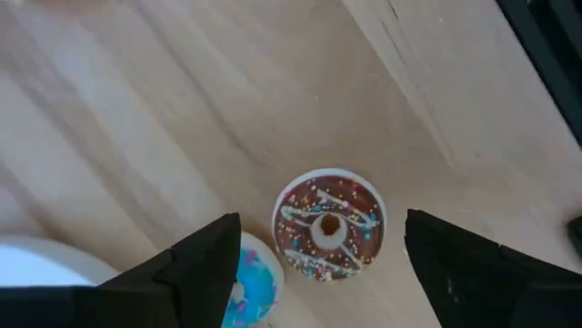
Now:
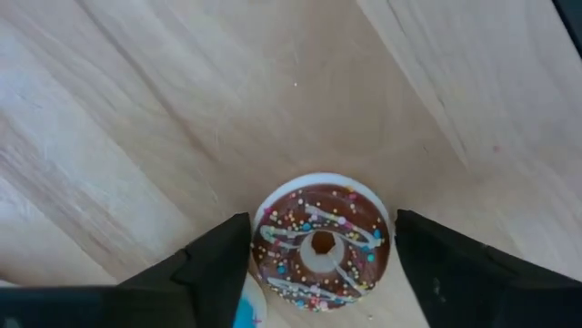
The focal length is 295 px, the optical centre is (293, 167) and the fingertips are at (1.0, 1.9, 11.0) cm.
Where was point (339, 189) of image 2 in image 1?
[344, 179]
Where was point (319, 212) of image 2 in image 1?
[328, 196]
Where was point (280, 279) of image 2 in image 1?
[294, 250]
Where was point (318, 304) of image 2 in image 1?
[324, 274]
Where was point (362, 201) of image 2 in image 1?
[362, 190]
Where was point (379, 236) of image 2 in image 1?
[375, 218]
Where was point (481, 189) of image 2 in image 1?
[464, 187]
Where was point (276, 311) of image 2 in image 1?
[290, 285]
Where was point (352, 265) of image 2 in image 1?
[352, 242]
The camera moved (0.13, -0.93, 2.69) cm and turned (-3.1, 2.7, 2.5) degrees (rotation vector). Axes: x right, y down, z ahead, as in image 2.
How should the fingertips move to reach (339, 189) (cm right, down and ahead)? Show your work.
Same point in image 1: (344, 179)
Lens distortion: small
With the camera's turn undone = (344, 179) rotated by (3.1, -2.7, -2.5) degrees = (330, 161)
Disparity in y = 161 - 189 = -28 px
Pixels from centre = 161 - 167 = -6 px
Depth = (focal length * move down - pixels from centre * move ahead) / disparity = (295 * (-0.93) - (-6) * 2.69) / (-28) = (-274.35 - (-16.14)) / (-28) = -258.21 / (-28) = 9.2 cm
Right of the camera = (x - centre x) * depth / focal length = (339 - 293) * 9.2 / 295 = 1.4 cm
Down from the camera = (y - centre y) * depth / focal length = (189 - 167) * 9.2 / 295 = 0.7 cm
Offset = (right, down, depth) - fingertips = (1.4, 0.7, 9.2) - (1.0, 1.9, 11.0) = (0.4, -1.2, -1.8) cm
Between the fingers? maybe
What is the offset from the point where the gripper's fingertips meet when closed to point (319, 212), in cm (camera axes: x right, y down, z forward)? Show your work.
Same point in image 1: (328, 196)
Lens distortion: small
With the camera's turn undone = (328, 196) rotated by (3.1, -2.7, -2.5) degrees = (315, 179)
Disparity in y = 179 - 212 = -33 px
Pixels from centre = 179 - 167 = 12 px
Depth = (focal length * move down - pixels from centre * move ahead) / disparity = (295 * (-0.93) - 12 * 2.69) / (-33) = (-274.35 - 32.28) / (-33) = -306.63 / (-33) = 9.3 cm
Right of the camera = (x - centre x) * depth / focal length = (319 - 293) * 9.3 / 295 = 0.8 cm
Down from the camera = (y - centre y) * depth / focal length = (212 - 167) * 9.3 / 295 = 1.4 cm
Offset = (right, down, depth) - fingertips = (0.8, 1.4, 9.3) - (1.0, 1.9, 11.0) = (-0.2, -0.5, -1.7) cm
Between the fingers? maybe
